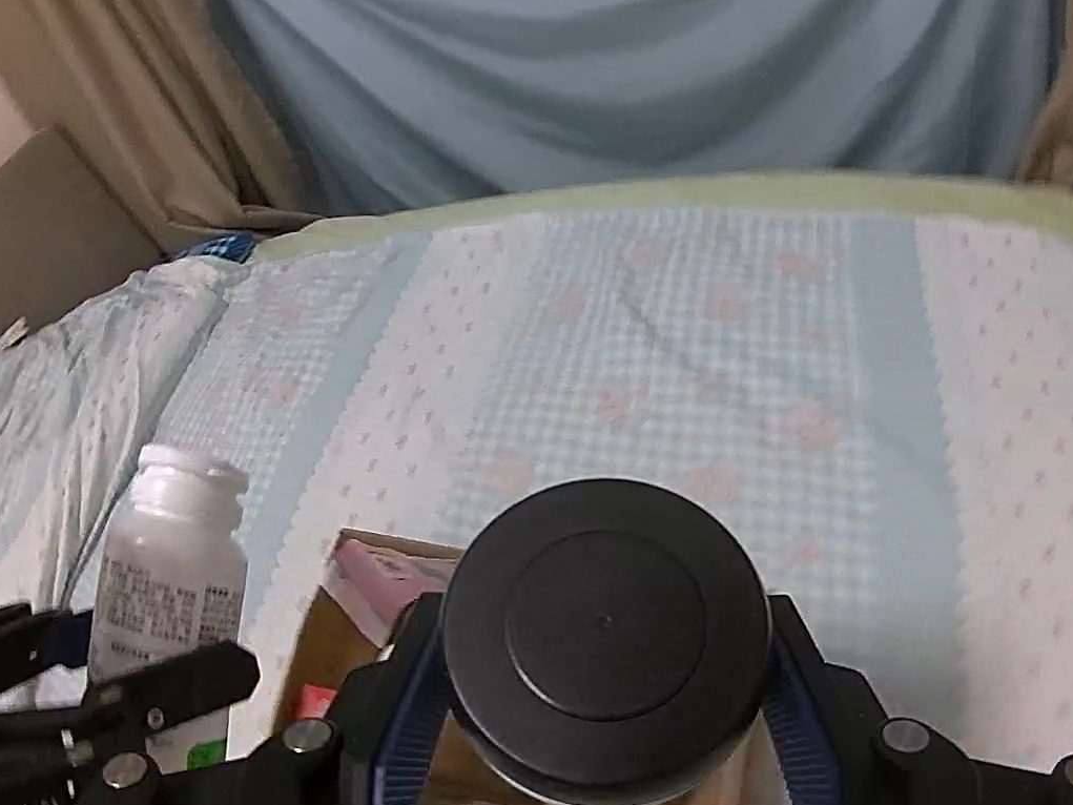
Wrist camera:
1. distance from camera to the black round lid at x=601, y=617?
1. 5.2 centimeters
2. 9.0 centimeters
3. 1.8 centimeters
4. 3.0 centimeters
2
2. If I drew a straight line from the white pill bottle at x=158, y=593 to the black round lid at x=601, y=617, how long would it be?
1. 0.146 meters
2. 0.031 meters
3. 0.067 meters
1
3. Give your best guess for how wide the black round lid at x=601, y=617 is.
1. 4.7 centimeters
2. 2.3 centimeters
1
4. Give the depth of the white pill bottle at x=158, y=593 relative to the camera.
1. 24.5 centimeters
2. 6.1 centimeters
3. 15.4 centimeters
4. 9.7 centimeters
3
